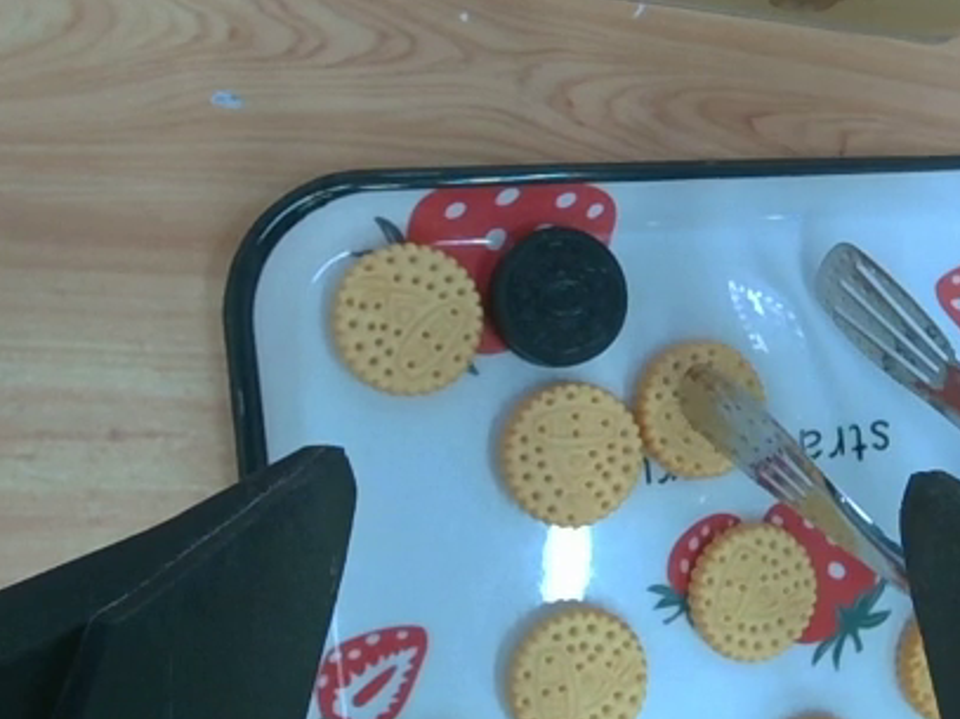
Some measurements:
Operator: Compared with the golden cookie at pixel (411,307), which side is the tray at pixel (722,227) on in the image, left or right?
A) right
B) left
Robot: A)
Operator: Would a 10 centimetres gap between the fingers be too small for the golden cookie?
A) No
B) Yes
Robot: A)
